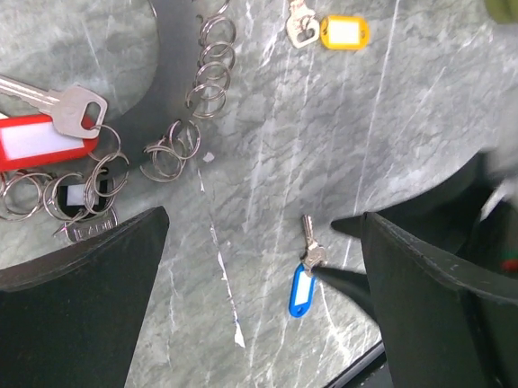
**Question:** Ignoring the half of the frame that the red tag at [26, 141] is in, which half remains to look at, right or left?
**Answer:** right

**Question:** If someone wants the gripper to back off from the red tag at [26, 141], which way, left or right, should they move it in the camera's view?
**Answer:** right

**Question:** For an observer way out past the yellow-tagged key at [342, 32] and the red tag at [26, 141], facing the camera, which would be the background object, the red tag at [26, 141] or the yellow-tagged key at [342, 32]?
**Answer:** the red tag

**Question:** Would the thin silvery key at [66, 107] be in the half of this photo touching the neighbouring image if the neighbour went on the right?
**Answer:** no

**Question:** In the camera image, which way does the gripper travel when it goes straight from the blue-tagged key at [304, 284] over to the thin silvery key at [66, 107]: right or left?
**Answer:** left

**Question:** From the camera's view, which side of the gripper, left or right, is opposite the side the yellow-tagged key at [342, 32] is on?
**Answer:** left

